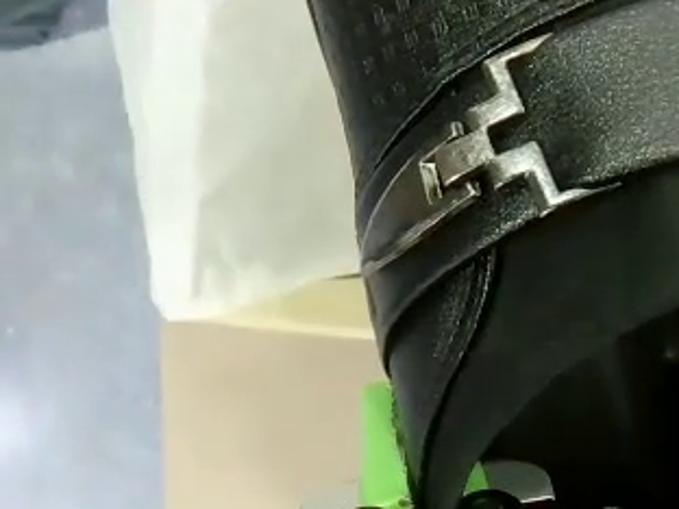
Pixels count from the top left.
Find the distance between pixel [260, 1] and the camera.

The camera sees pixel [260, 1] at a depth of 22.2 cm.

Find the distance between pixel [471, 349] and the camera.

The camera sees pixel [471, 349] at a depth of 10.2 cm.

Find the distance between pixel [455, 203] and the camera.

The camera sees pixel [455, 203] at a depth of 10.2 cm.

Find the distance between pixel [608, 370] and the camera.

The camera sees pixel [608, 370] at a depth of 14.6 cm.

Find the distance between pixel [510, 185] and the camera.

The camera sees pixel [510, 185] at a depth of 9.6 cm.

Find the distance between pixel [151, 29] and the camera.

The camera sees pixel [151, 29] at a depth of 22.6 cm.

